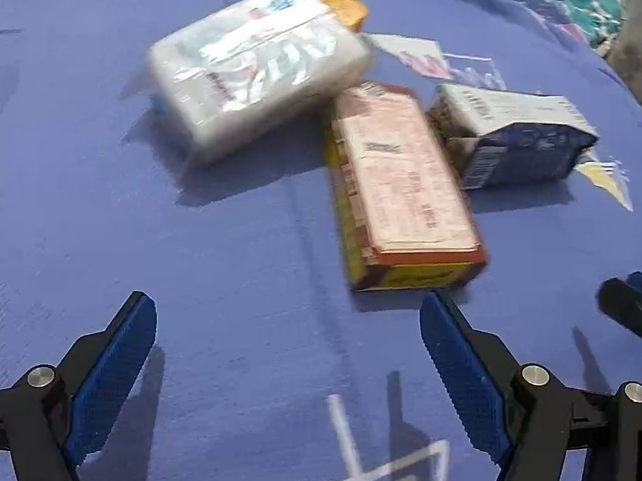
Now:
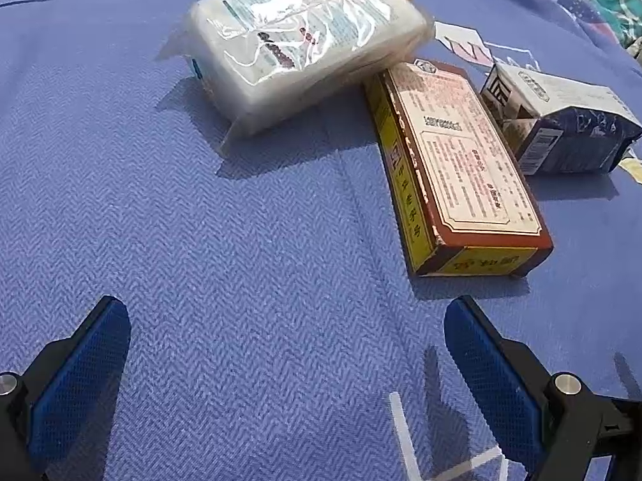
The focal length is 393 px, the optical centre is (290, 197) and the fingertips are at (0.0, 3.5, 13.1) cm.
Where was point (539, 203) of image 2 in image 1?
[481, 217]
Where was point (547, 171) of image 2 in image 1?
[496, 183]
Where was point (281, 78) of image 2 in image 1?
[229, 116]
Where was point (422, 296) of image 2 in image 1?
[361, 308]
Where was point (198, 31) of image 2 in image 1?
[154, 74]
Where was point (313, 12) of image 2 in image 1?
[257, 51]
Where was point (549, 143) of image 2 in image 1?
[493, 159]
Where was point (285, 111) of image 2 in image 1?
[236, 143]
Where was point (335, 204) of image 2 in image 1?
[283, 226]
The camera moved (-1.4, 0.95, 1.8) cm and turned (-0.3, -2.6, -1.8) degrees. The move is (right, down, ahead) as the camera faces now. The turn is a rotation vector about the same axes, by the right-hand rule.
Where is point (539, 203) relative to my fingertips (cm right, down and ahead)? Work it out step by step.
Match in image 1: (481, 217)
Lens distortion: too large to triangulate
Depth by eye ~ 18.2 cm
Right of the camera ~ 13.5 cm
Down from the camera ~ 0.3 cm
Offset = (right, down, depth) - fingertips = (13.5, 0.3, 18.2) - (0.0, 3.5, 13.1) = (13.5, -3.2, 5.1) cm
Between the fingers? no
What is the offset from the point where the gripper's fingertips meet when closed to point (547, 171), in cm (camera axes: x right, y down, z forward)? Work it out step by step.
Match in image 1: (496, 183)
Lens distortion: too large to triangulate
Depth by eye ~ 18.6 cm
Right of the camera ~ 14.5 cm
Down from the camera ~ -1.5 cm
Offset = (right, down, depth) - fingertips = (14.5, -1.5, 18.6) - (0.0, 3.5, 13.1) = (14.5, -5.0, 5.5) cm
Between the fingers? no
